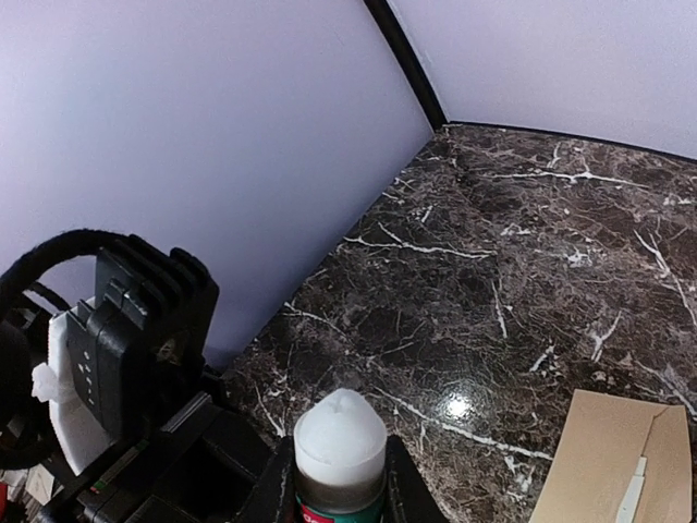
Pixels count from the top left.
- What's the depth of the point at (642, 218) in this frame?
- 381 mm
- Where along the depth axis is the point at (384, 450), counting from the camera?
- 77 mm
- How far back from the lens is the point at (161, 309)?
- 75 mm
